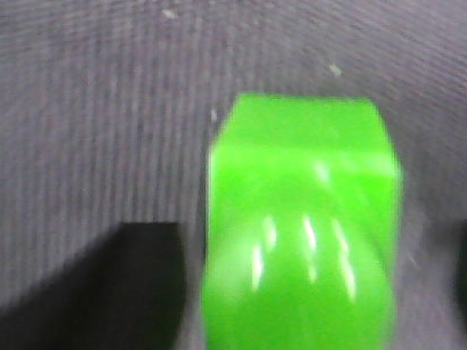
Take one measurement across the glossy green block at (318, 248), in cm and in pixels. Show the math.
Real size: about 3.2 cm
Opposite edges: (208, 243), (393, 253)
Apparent size = sqrt((393 - 208)^2 + (253 - 243)^2) = 185 px
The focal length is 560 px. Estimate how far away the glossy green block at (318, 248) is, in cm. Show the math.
Distance from the camera = focal length * real size / apparent size = 560 * 3.2 / 185 = 9.7 cm
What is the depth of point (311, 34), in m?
0.118
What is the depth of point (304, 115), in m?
0.113
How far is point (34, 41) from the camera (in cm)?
12.2
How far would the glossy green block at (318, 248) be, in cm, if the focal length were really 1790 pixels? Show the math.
Distance from the camera = focal length * real size / apparent size = 1790 * 3.2 / 185 = 31.0 cm
